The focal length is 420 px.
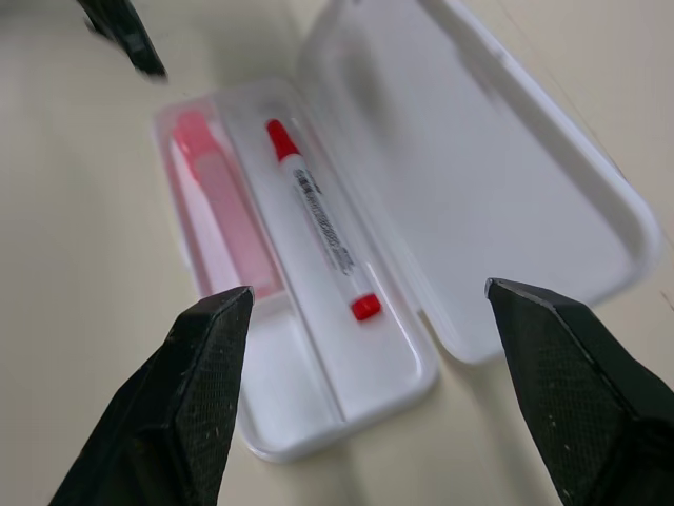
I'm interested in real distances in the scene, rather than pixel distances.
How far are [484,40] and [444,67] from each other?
0.02m

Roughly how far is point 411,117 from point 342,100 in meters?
0.05

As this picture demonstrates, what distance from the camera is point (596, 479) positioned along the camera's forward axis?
64 millimetres

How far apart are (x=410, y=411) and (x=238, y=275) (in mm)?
103

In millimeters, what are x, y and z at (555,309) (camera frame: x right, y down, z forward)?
(41, 10, 76)

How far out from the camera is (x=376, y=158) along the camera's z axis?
0.689 ft

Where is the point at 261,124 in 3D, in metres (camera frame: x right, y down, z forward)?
(-0.042, -0.077, 0.252)

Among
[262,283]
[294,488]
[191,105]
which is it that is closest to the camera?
[294,488]

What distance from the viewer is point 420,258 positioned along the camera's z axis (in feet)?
0.64

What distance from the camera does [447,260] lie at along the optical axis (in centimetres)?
18.2

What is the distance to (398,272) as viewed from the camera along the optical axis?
0.20 meters

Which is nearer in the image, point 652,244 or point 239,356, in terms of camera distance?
point 239,356

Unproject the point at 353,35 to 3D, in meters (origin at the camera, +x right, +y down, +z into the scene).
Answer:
(0.011, -0.113, 0.214)

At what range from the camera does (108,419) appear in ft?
0.20

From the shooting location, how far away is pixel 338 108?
0.23 metres

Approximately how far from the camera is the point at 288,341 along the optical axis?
194 mm

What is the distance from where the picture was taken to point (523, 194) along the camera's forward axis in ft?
0.49

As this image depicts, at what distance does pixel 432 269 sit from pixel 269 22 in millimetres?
224

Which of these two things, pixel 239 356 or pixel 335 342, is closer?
pixel 239 356

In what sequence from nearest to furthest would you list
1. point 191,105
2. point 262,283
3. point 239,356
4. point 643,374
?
point 643,374
point 239,356
point 262,283
point 191,105

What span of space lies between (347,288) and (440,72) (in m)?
0.10

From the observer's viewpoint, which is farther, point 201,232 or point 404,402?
point 201,232

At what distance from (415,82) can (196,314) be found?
14.9 cm
